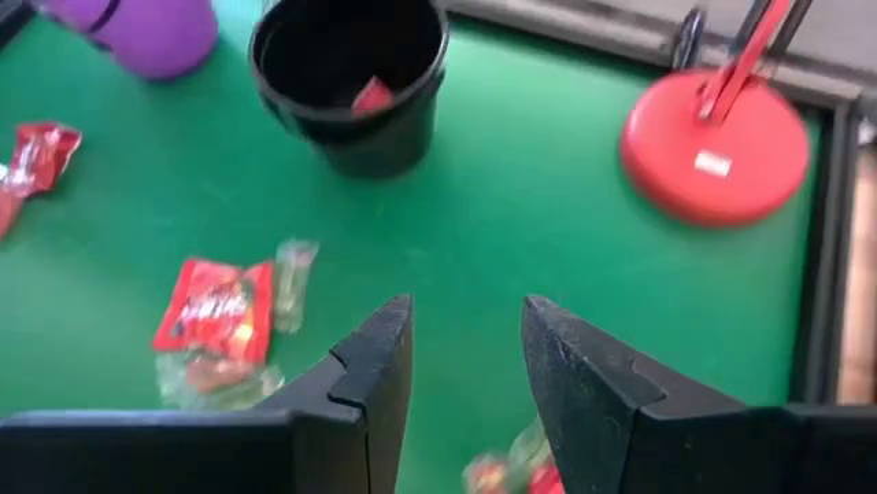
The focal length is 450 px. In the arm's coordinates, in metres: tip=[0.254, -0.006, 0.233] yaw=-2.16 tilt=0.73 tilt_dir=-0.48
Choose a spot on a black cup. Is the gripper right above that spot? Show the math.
Black cup: pixel (330, 43)
Where the gripper would land: (479, 383)
Offset right in the picture ≈ -0.123 m
Offset up in the picture ≈ 0.283 m
Picture right, in the arm's axes = (cos(yaw), sin(yaw)) = (cos(-2.16), sin(-2.16)) = (-0.556, -0.831)
Picture up, in the arm's axes = (-sin(yaw), cos(yaw)) = (0.831, -0.556)
Move = offset right * picture right + offset up * picture up = -0.123 * (-0.556, -0.831) + 0.283 * (0.831, -0.556) = (0.304, -0.055) m
Target = tip + move = (0.254, -0.006) + (0.304, -0.055) = (0.558, -0.061) m
Distance to move = sqrt(0.304^2 + (-0.055)^2) = 0.309 m
Lined up (within 0.02 m)? 0.309 >= 0.02, so no
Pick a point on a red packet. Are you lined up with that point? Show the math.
Red packet: pixel (217, 316)
Where the gripper would land: (479, 383)
Offset right in the picture ≈ -0.204 m
Offset up in the picture ≈ 0.049 m
Picture right, in the arm's axes = (cos(yaw), sin(yaw)) = (cos(-2.16), sin(-2.16)) = (-0.556, -0.831)
Picture up, in the arm's axes = (-sin(yaw), cos(yaw)) = (0.831, -0.556)
Move = offset right * picture right + offset up * picture up = -0.204 * (-0.556, -0.831) + 0.049 * (0.831, -0.556) = (0.154, 0.142) m
Target = tip + move = (0.254, -0.006) + (0.154, 0.142) = (0.408, 0.136) m
Distance to move = sqrt(0.154^2 + 0.142^2) = 0.209 m
Lined up (within 0.02 m)? 0.209 >= 0.02, so no
